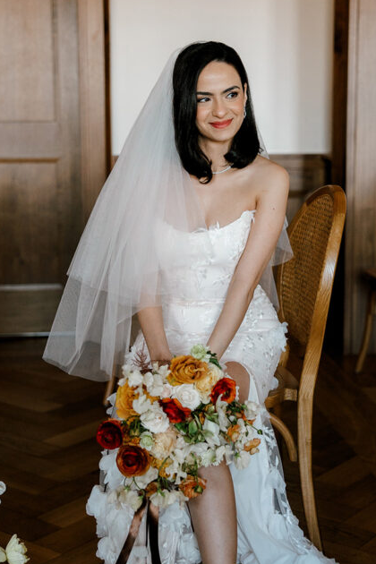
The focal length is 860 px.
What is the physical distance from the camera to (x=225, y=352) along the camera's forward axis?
7.32 ft

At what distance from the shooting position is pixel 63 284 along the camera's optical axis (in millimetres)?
4923

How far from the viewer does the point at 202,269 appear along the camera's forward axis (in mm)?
2308

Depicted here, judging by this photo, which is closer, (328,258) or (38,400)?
(328,258)

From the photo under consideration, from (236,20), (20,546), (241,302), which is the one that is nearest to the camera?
(20,546)

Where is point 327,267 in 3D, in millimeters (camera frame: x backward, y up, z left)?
(-2256, 39, -367)

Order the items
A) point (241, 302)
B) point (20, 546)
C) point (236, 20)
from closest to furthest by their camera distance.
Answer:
point (20, 546) < point (241, 302) < point (236, 20)

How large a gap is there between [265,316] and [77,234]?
2.68 meters

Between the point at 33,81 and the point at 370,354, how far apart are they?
2.38m

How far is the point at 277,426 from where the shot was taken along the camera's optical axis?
2.29 metres

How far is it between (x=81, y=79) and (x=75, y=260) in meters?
2.63

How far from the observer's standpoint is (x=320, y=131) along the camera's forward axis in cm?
477

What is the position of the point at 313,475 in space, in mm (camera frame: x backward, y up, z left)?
(-2918, -661, -429)

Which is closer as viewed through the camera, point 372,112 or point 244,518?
point 244,518

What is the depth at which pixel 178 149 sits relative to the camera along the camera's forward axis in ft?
7.59

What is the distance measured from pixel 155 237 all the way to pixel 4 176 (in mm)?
2812

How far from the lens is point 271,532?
2.16 metres

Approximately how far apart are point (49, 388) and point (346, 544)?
1.95 metres

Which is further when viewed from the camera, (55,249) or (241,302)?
(55,249)

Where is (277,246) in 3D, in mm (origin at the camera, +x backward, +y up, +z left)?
(-2400, 99, -250)

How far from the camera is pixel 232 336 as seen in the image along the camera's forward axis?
2198 mm

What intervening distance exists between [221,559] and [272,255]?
0.84 metres

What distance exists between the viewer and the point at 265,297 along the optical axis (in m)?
2.43
